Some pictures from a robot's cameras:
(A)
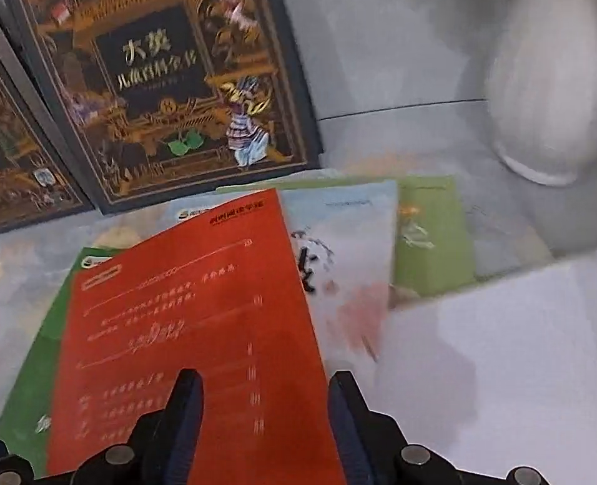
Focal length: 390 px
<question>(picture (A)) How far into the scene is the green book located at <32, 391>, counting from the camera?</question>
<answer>approximately 21 cm</answer>
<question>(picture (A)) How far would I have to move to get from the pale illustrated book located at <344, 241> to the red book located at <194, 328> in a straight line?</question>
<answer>approximately 9 cm</answer>
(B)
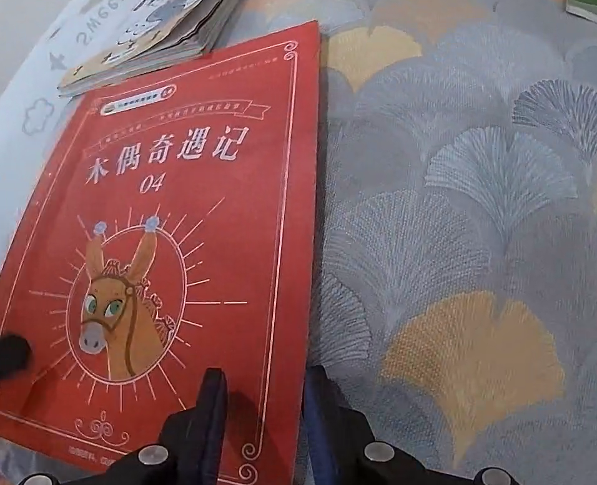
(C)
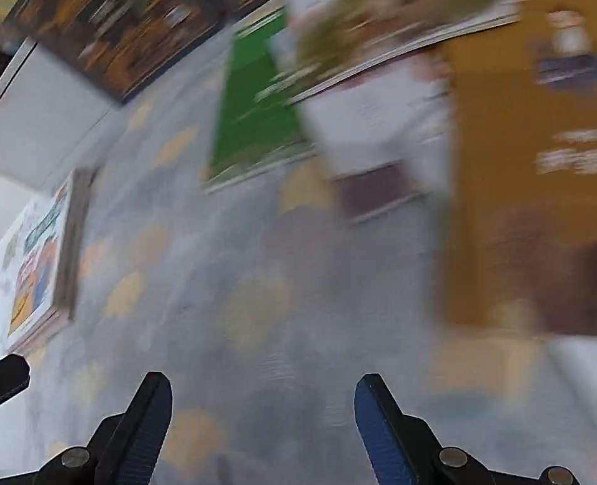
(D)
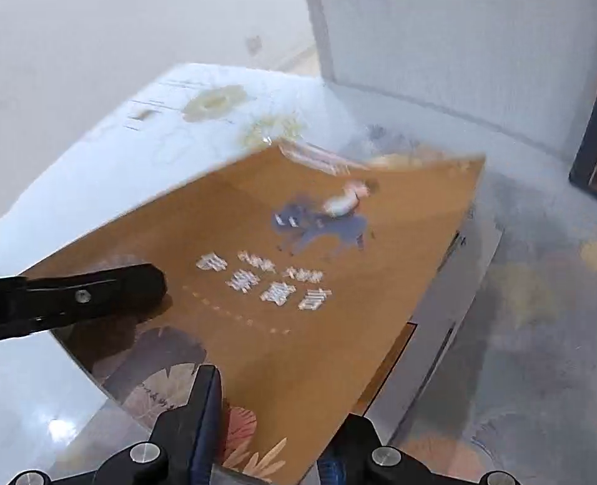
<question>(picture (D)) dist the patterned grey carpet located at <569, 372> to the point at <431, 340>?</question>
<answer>approximately 9 cm</answer>
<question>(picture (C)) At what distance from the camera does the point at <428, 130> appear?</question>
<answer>approximately 21 cm</answer>
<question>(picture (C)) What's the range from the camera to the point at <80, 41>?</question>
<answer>approximately 40 cm</answer>
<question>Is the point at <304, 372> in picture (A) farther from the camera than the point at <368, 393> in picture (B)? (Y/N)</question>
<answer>Y</answer>
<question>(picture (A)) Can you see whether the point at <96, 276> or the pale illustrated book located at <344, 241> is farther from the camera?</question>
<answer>the point at <96, 276></answer>
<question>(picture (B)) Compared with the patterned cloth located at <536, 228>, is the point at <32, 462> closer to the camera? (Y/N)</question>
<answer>N</answer>
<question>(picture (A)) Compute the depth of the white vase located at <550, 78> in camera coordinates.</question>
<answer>approximately 18 cm</answer>
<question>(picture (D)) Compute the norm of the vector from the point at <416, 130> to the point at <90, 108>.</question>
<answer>approximately 128 cm</answer>
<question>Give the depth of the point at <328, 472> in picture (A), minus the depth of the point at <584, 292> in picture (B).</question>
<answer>3 cm</answer>
